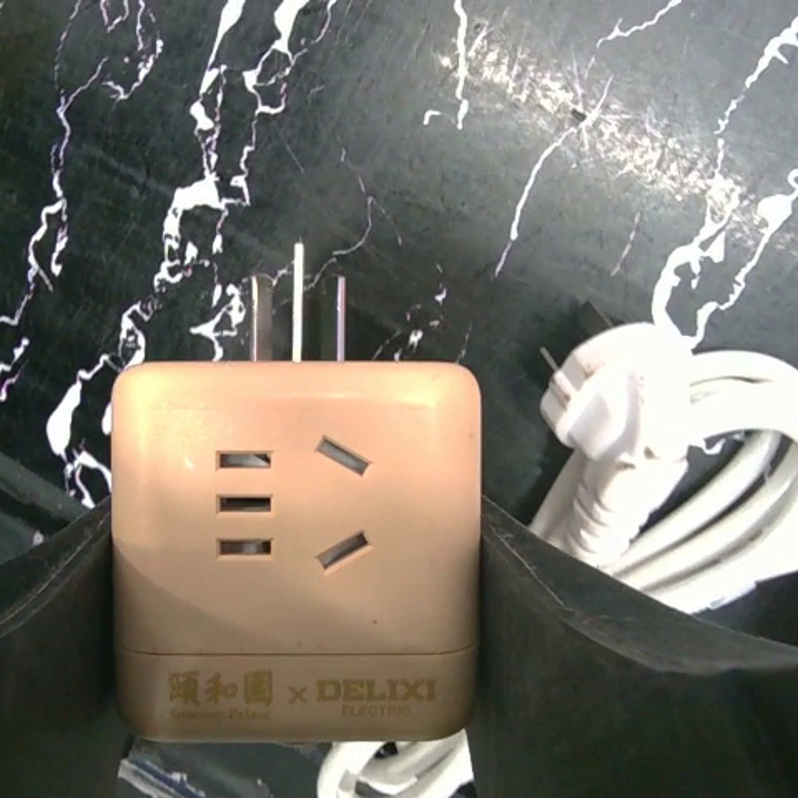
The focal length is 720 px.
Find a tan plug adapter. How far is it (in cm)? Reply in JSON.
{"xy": [295, 482], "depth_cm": 10.0}
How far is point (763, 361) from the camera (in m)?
0.178
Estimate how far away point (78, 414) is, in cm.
23.1
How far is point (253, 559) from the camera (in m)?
0.100
